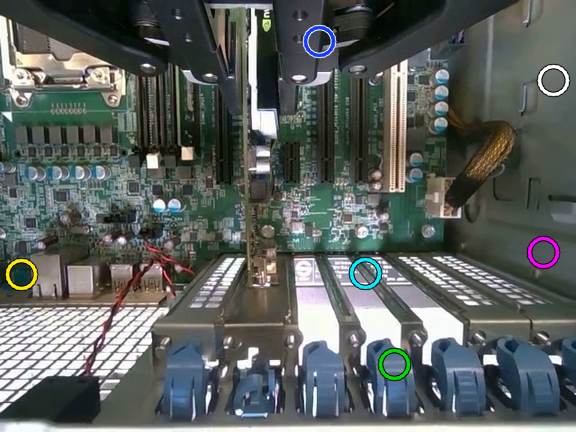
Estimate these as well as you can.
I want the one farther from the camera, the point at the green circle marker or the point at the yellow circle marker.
Probably the point at the yellow circle marker.

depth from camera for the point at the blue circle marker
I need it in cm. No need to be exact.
The point at the blue circle marker sits about 9 cm away.

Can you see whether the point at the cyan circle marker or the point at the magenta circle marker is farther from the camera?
Probably the point at the cyan circle marker.

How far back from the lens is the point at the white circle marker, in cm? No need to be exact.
14 cm or so.

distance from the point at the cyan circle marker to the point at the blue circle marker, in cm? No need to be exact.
approx 12 cm

